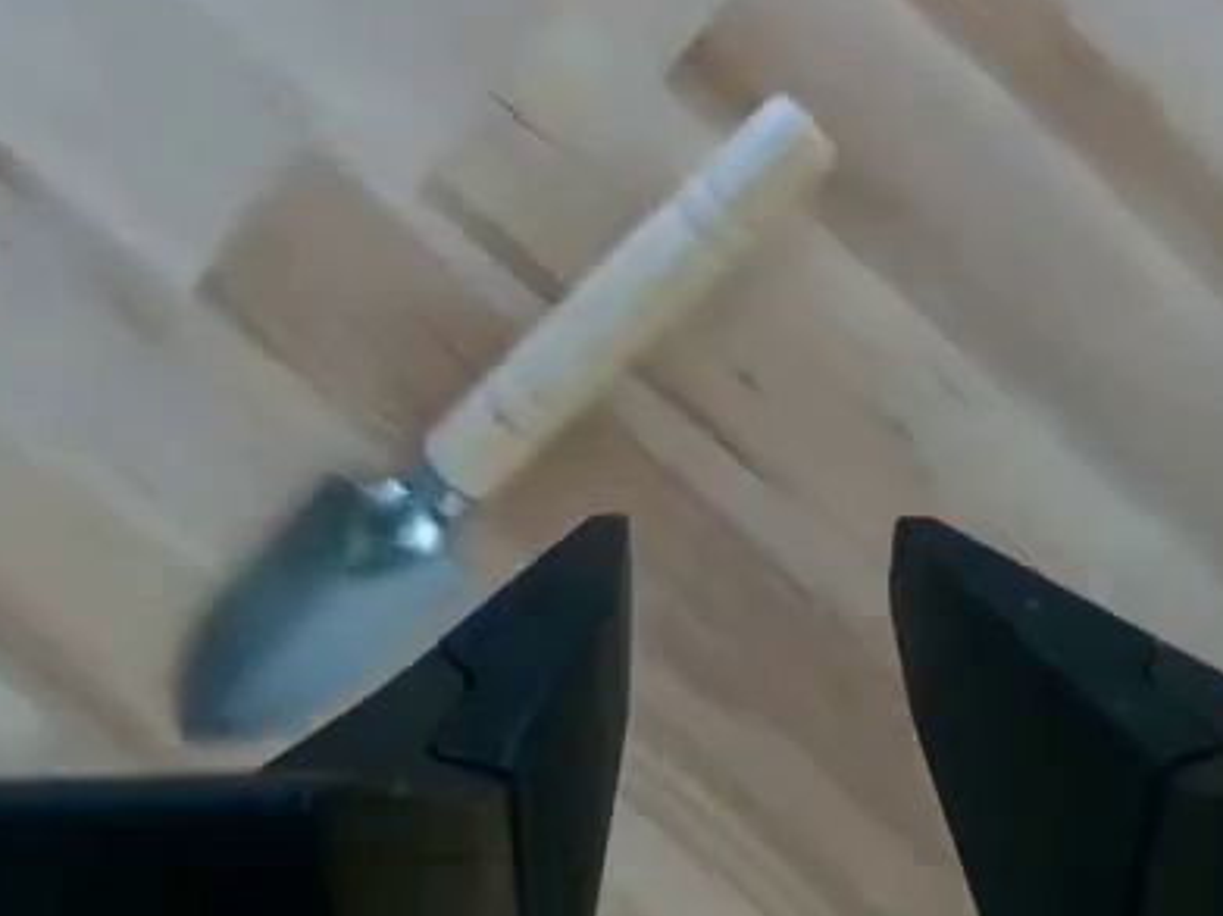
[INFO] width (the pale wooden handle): 0.018 meters.
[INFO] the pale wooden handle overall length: 0.101 meters.
